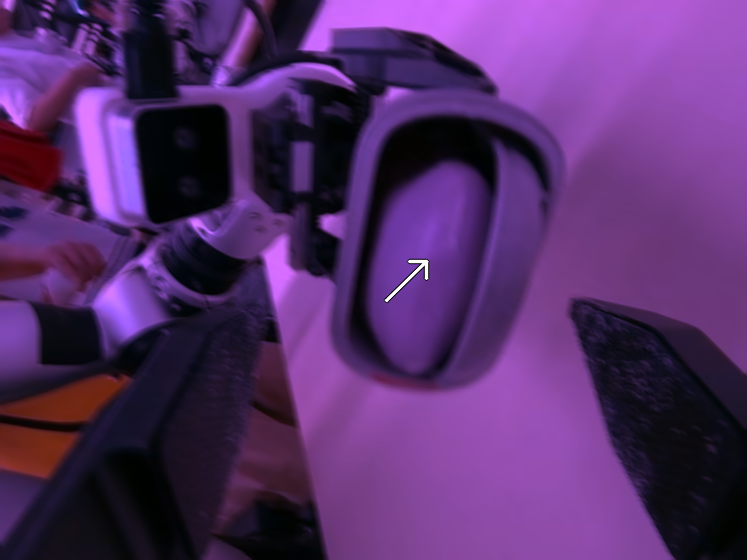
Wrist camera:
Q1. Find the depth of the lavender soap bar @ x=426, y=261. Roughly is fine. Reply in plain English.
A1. 3 in.

